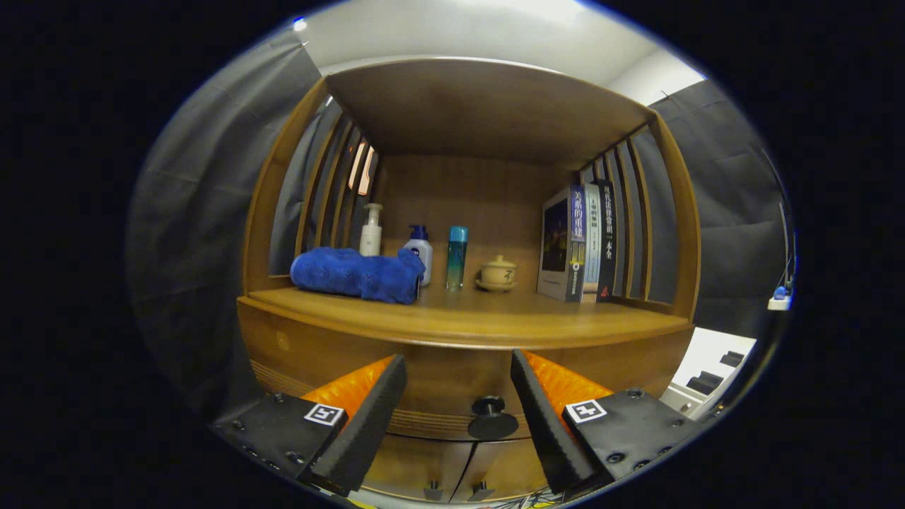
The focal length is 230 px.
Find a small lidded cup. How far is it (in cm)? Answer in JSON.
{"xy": [498, 273], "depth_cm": 45.6}
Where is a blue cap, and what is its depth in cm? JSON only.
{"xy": [418, 232], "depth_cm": 47.0}
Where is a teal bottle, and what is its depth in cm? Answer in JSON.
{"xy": [457, 257], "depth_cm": 46.6}
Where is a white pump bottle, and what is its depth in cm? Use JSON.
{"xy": [370, 232], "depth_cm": 45.6}
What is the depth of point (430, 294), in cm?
37.1
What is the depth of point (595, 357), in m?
0.172
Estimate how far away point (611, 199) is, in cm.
37.1
